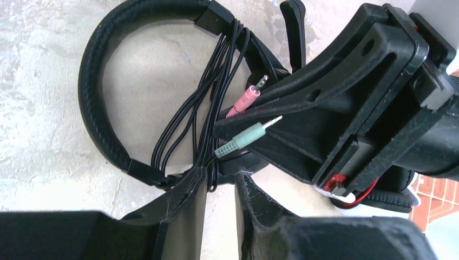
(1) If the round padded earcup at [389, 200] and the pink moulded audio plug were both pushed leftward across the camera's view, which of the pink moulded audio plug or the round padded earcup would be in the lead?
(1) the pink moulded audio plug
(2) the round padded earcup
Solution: (1) the pink moulded audio plug
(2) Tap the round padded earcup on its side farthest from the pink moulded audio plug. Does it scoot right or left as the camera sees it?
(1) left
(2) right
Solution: (1) left
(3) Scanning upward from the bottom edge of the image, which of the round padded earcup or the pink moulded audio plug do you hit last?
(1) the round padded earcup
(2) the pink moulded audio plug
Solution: (2) the pink moulded audio plug
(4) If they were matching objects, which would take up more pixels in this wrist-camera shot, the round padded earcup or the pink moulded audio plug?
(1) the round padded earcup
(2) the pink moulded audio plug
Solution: (2) the pink moulded audio plug
